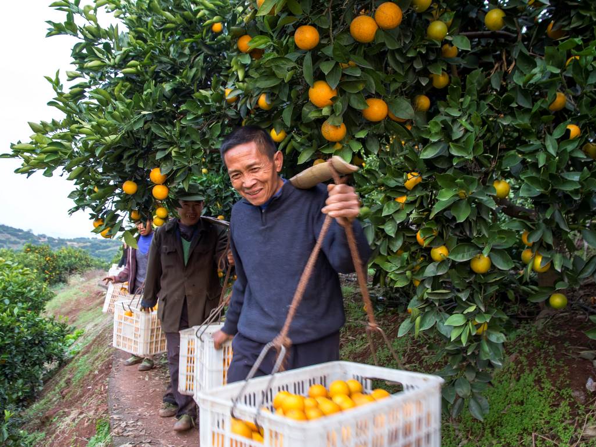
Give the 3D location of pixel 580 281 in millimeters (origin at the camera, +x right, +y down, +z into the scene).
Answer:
(1245, 255, 2217)

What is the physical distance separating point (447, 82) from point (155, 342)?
3667 millimetres

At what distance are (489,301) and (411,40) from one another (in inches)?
50.2

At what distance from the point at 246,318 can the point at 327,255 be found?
1.53ft

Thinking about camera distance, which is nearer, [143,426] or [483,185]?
[483,185]

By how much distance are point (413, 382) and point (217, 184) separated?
5.25m

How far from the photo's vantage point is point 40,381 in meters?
6.89

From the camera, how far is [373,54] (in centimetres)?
231

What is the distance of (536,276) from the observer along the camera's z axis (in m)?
4.21

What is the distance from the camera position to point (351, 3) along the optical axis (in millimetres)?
2226

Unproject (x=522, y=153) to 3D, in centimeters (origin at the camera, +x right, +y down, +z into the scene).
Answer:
(96, -30, 216)

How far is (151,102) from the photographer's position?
2897mm

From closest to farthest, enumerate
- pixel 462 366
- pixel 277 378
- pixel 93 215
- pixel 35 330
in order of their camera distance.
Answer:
1. pixel 277 378
2. pixel 462 366
3. pixel 93 215
4. pixel 35 330

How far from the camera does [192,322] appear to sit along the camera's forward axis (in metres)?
4.05

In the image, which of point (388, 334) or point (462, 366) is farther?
point (388, 334)

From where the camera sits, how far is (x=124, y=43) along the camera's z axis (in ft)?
11.3

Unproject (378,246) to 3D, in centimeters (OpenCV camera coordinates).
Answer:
(39, 11, 245)

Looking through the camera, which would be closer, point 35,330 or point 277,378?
point 277,378

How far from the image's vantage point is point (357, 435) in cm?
119

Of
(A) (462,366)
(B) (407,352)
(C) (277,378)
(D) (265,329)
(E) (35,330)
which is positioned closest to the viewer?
(C) (277,378)

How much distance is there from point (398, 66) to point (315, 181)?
0.82 meters

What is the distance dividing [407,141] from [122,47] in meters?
2.10

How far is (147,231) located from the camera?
236 inches
